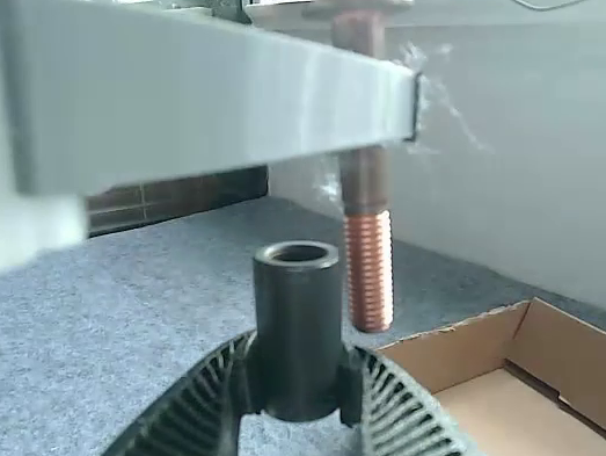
- more remote of the sleeve at x=296, y=324 and the point at x=516, y=194: The point at x=516, y=194.
- the point at x=169, y=70 camera depth: 5.9 cm.
- distance camera to the point at x=225, y=252: 61.8 cm.
- camera depth of the point at x=442, y=59: 53.8 cm.
